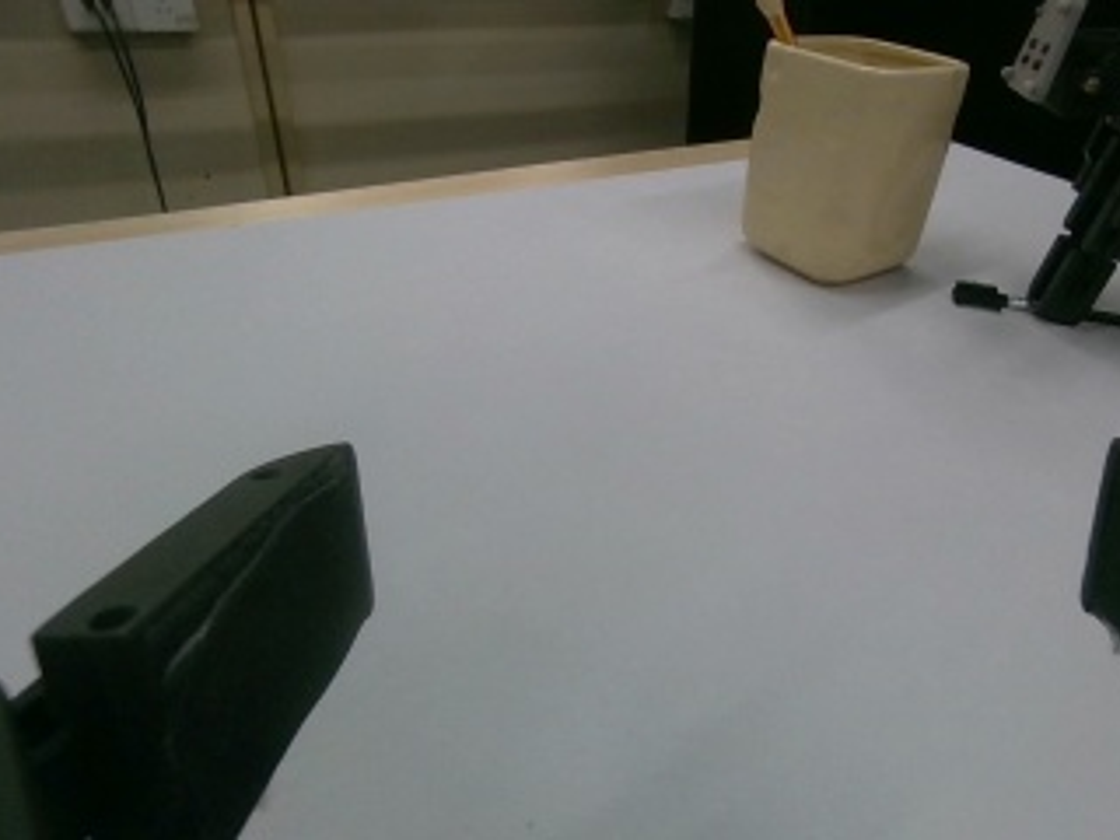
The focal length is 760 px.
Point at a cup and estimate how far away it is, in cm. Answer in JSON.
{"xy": [859, 96], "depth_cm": 34.9}
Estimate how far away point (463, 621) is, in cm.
20.7
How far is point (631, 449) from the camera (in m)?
0.278
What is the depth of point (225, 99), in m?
1.291
